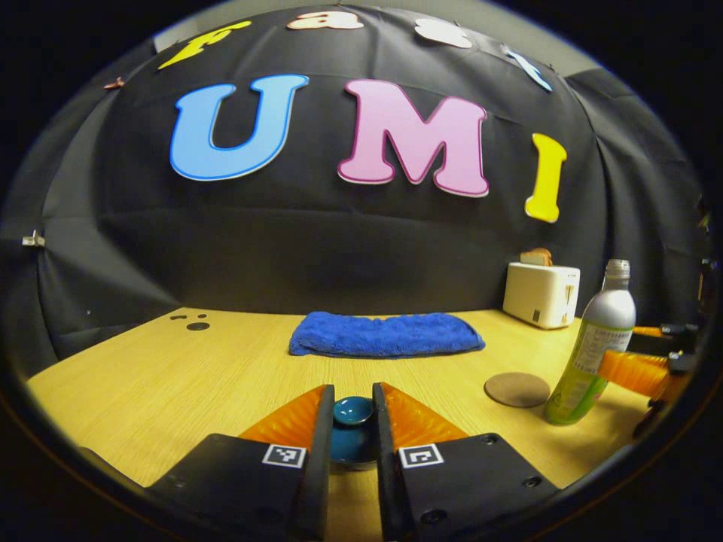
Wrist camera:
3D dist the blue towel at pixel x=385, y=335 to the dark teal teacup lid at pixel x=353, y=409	29 cm
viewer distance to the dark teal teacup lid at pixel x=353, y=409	11 cm
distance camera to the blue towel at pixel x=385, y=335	39 cm
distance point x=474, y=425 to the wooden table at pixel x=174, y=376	37 cm
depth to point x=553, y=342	36 cm
